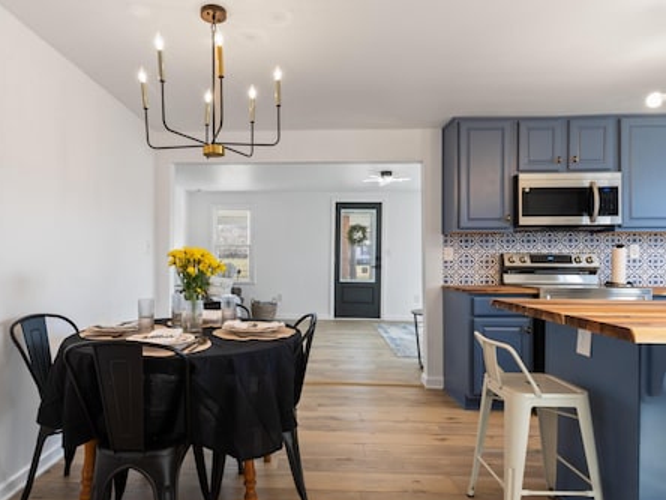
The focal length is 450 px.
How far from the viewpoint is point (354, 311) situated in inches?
312

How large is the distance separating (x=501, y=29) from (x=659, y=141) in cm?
229

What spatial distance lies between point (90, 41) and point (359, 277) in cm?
615

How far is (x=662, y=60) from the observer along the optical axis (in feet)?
9.55

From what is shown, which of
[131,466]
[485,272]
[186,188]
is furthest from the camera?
[186,188]

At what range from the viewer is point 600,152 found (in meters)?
3.91

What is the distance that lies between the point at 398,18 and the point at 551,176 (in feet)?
7.20

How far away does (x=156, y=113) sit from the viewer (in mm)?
3657

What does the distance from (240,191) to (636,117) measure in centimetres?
572

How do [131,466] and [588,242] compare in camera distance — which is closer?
[131,466]

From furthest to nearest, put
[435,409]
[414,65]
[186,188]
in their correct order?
[186,188], [435,409], [414,65]

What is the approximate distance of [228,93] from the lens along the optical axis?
10.4 ft

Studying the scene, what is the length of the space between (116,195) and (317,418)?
221 centimetres

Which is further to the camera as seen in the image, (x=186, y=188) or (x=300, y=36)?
(x=186, y=188)

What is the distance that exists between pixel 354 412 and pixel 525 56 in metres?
2.58

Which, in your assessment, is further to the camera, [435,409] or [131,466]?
[435,409]

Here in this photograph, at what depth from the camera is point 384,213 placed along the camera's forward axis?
313 inches

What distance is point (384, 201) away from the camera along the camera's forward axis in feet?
26.1

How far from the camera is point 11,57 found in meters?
2.04

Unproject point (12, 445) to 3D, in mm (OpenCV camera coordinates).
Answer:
(-1569, 956, 2018)

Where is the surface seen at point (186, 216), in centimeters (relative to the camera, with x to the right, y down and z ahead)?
(-269, -60, 798)

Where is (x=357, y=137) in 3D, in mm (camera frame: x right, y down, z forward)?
(206, -1024, 4187)

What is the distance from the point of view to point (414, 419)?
329 centimetres
